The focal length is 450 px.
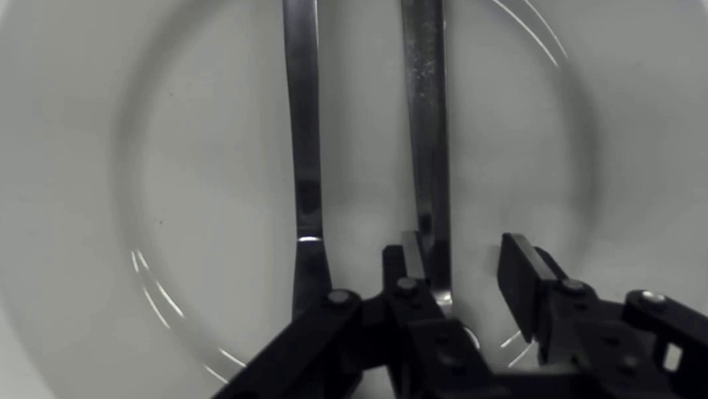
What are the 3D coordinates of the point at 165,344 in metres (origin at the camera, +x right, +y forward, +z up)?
(-0.071, 0.173, -0.055)

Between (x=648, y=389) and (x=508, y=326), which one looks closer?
(x=648, y=389)

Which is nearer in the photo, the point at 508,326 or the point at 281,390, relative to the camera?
the point at 281,390

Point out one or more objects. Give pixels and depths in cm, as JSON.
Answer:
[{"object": "plate", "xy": [209, 181], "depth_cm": 17.5}, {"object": "fork", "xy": [428, 103], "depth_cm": 15.9}, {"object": "knife", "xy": [304, 103], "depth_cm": 16.2}]

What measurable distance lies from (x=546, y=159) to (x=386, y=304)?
0.087 m

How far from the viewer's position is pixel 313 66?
0.161 m

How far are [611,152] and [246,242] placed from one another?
138 mm

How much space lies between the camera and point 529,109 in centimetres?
16.4

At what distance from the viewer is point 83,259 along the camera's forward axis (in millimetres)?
170

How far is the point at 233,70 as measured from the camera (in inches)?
6.81

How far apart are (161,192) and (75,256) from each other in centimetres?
3.7

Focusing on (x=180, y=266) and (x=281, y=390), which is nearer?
(x=281, y=390)

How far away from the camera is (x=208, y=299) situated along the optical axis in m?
0.176

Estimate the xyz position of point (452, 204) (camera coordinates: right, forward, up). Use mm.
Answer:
(37, 168, -2)

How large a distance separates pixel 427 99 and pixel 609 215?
78mm

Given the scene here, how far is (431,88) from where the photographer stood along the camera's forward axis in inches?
6.24

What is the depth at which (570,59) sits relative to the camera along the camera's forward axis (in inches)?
6.28

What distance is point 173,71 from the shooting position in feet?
0.571
